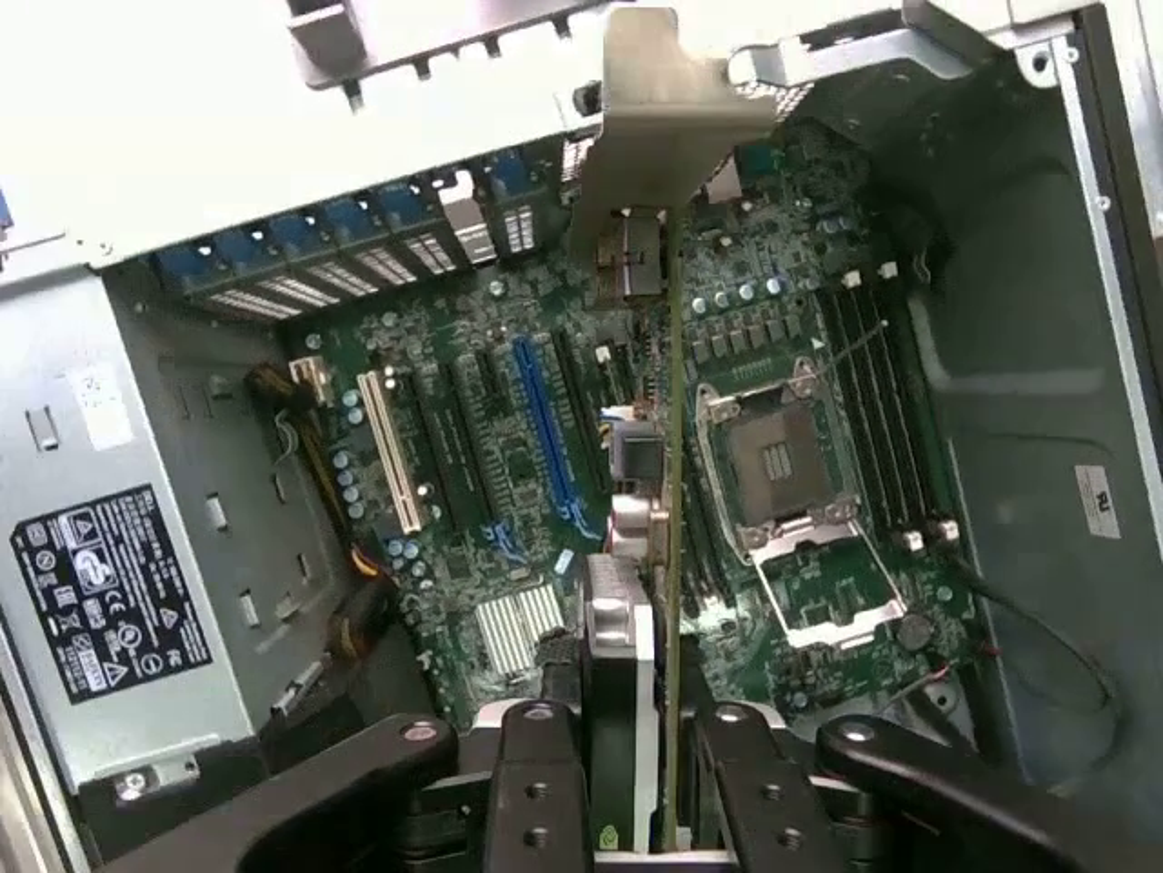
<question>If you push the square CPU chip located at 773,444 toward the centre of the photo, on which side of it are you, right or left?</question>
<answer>Right.</answer>
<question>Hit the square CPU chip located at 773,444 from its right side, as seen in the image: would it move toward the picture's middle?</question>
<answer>Yes.</answer>
